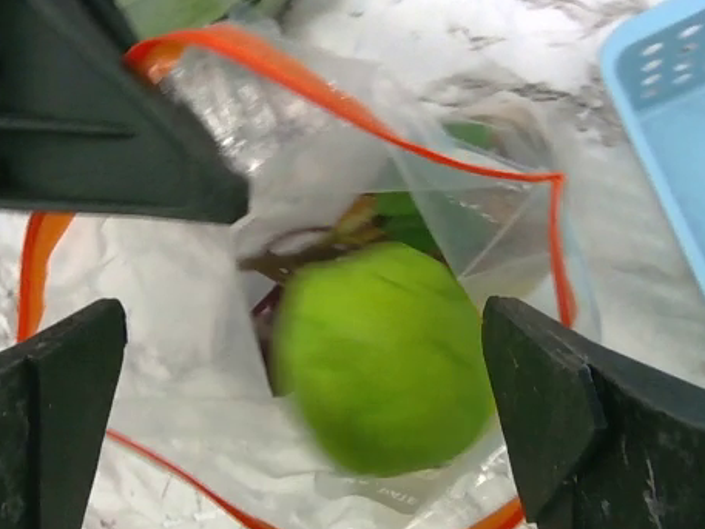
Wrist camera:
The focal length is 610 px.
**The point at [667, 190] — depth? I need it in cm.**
25.3

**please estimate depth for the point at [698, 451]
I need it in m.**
0.067

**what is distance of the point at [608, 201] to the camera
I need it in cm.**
32.1

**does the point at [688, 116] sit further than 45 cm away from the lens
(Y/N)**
N

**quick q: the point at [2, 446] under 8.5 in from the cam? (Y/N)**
Y

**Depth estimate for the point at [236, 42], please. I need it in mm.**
160

